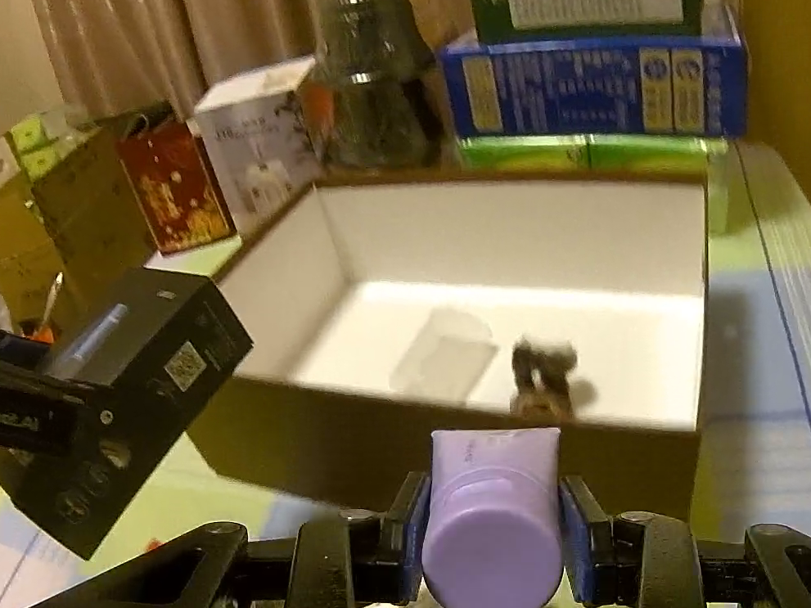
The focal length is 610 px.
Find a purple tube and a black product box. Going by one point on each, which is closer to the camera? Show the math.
Purple tube: at (493, 554), depth ≈ 10.5 cm
Black product box: at (165, 340), depth ≈ 22.3 cm
Comparison: 10.5 < 22.3
Closer: purple tube
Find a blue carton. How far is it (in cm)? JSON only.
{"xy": [660, 84], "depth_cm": 49.0}
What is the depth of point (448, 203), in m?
0.497
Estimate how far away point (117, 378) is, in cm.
20.3
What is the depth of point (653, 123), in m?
0.517
